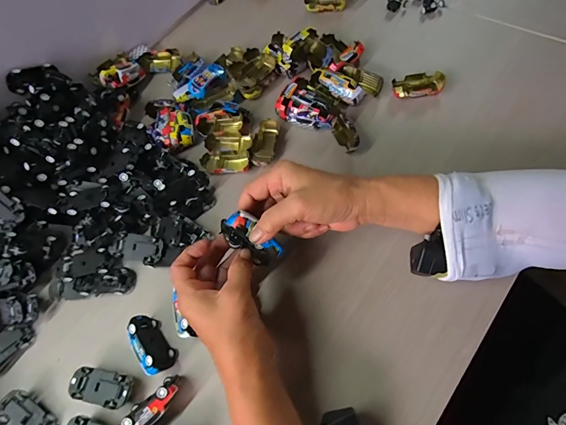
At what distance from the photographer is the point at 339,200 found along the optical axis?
30.7 centimetres

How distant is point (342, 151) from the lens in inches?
17.01

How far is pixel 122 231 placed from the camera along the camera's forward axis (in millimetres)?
408

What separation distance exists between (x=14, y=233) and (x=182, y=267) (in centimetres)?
20.9

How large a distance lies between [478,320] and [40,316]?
0.463 m

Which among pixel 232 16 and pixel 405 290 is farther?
pixel 232 16

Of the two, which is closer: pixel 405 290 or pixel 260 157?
pixel 405 290

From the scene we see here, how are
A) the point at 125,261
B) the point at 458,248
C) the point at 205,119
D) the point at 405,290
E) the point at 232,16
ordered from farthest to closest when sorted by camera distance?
the point at 232,16, the point at 205,119, the point at 125,261, the point at 405,290, the point at 458,248

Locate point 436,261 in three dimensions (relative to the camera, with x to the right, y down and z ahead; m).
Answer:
(0.141, 0.045, 0.323)

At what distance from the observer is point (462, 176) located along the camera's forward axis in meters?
0.319

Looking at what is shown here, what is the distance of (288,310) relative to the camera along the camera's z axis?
0.364 metres

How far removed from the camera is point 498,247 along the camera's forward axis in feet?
1.026

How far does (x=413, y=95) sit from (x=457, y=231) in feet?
0.686

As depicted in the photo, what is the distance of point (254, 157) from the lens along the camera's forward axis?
1.450 ft

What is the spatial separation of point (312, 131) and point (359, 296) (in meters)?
0.215

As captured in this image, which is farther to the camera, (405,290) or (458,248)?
(405,290)

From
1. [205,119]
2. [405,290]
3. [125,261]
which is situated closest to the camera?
[405,290]

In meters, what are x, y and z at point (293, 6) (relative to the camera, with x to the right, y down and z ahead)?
(0.017, -0.319, 0.540)

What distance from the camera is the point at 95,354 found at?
37.1 centimetres

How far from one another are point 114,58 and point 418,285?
20.78 inches

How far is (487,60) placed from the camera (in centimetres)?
46.0

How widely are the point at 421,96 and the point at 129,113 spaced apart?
15.49 inches

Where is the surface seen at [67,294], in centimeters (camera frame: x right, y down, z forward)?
(-24.3, 9.3, 40.2)
